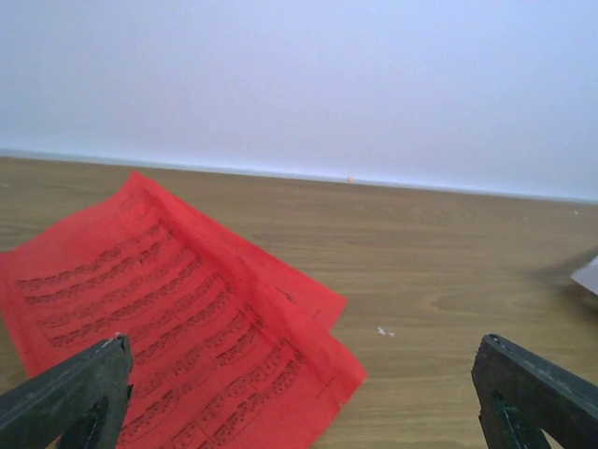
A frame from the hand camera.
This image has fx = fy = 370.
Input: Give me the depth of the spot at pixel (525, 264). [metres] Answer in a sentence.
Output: The spot at pixel (525, 264) is at a depth of 0.501 m.
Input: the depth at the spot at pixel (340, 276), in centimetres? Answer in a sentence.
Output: The spot at pixel (340, 276) has a depth from the camera of 41.3 cm.
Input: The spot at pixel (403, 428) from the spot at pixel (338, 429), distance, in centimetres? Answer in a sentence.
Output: The straight-line distance between the spot at pixel (403, 428) and the spot at pixel (338, 429) is 5.6 cm.
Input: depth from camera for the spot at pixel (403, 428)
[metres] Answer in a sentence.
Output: The range from the camera to the spot at pixel (403, 428) is 0.299 m.
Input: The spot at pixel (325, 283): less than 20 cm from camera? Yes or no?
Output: No
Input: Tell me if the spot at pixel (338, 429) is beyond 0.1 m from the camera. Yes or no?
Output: Yes
